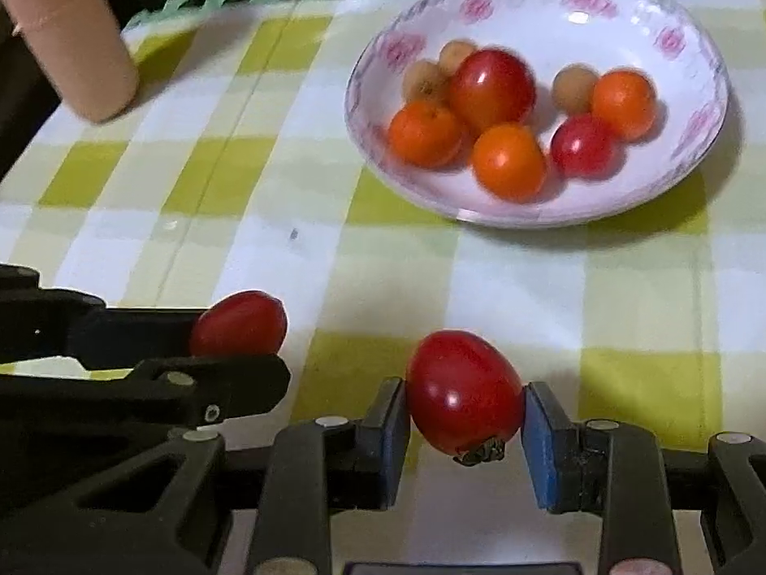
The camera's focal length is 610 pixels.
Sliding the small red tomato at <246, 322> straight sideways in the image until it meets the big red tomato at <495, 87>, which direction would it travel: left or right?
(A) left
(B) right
B
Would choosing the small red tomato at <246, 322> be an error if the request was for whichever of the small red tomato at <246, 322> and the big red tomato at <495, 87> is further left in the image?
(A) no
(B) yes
A
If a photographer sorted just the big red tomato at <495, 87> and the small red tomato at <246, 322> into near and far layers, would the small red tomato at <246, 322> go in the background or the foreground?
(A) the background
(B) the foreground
B
